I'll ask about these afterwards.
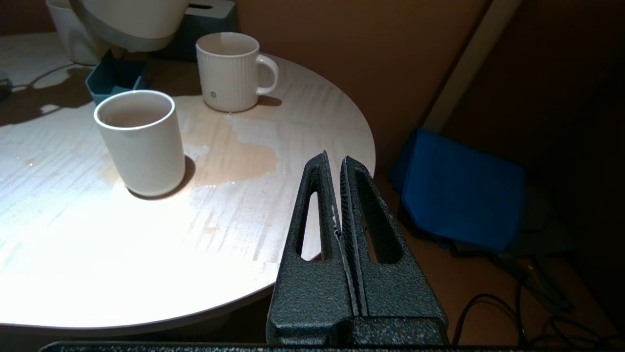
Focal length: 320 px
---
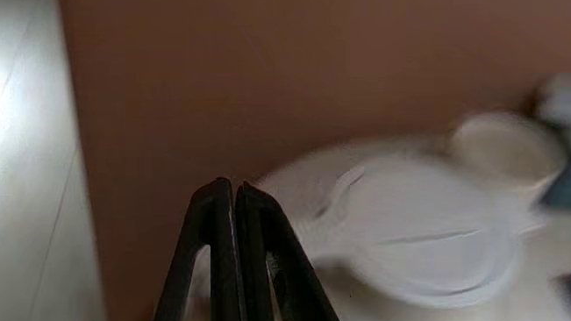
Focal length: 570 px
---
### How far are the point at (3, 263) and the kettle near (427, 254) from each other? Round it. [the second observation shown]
around 133 centimetres

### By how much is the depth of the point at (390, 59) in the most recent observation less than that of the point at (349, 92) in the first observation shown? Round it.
14 centimetres

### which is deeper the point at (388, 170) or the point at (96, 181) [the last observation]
the point at (96, 181)

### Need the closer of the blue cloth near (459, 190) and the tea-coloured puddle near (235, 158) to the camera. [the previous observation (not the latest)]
the tea-coloured puddle

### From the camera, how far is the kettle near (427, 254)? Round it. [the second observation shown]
around 37 centimetres

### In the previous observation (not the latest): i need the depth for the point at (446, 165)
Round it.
around 75 centimetres

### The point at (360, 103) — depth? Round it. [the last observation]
around 71 centimetres

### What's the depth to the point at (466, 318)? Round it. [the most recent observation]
around 39 centimetres

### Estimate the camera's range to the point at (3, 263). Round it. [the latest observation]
around 139 centimetres

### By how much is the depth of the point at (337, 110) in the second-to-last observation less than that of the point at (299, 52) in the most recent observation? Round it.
9 centimetres

